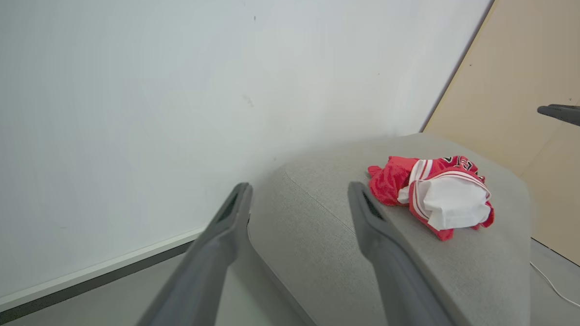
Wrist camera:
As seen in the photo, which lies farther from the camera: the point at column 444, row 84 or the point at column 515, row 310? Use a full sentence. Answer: Comparing the point at column 515, row 310 and the point at column 444, row 84, the more distant object is the point at column 444, row 84.
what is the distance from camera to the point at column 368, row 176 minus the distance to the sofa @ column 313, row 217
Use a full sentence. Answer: The point at column 368, row 176 sits deeper in the scene than the sofa @ column 313, row 217, by 8.0 centimeters.
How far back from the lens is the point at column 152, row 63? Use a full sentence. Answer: The point at column 152, row 63 lies at roughly 35.9 centimeters from the camera.
